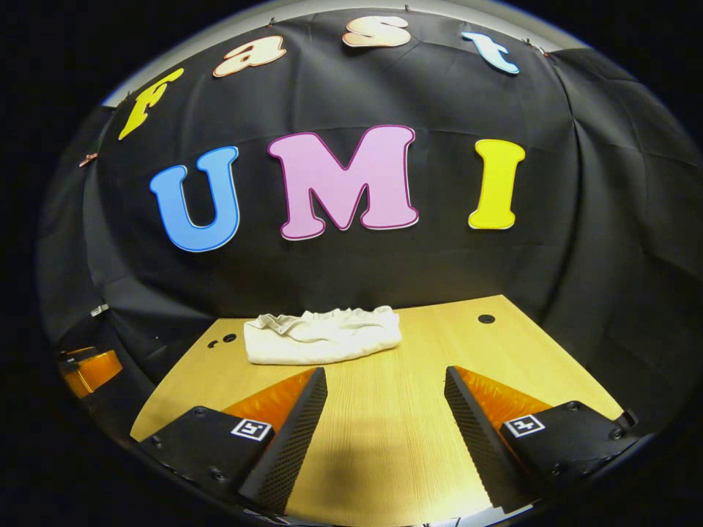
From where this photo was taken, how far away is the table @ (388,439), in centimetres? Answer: 29.7
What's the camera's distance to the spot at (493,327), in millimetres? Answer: 550
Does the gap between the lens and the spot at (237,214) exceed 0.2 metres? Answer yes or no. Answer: yes
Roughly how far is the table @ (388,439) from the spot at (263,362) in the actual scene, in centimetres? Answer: 40.2
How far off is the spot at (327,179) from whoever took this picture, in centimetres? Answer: 53.3
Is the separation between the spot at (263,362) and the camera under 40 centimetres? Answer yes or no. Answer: no
